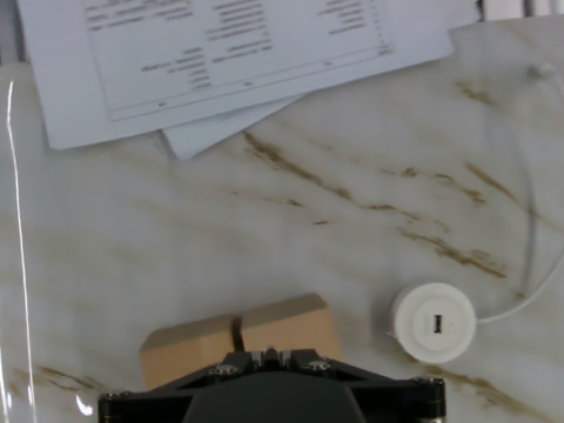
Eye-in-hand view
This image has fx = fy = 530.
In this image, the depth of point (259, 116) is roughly 39.6 centimeters.
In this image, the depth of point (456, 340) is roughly 38.7 centimeters.
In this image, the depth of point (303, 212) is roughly 40.1 centimeters.
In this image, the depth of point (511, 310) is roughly 41.0 centimeters.
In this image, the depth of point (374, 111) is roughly 40.4 centimeters.
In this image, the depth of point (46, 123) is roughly 38.4 centimeters.
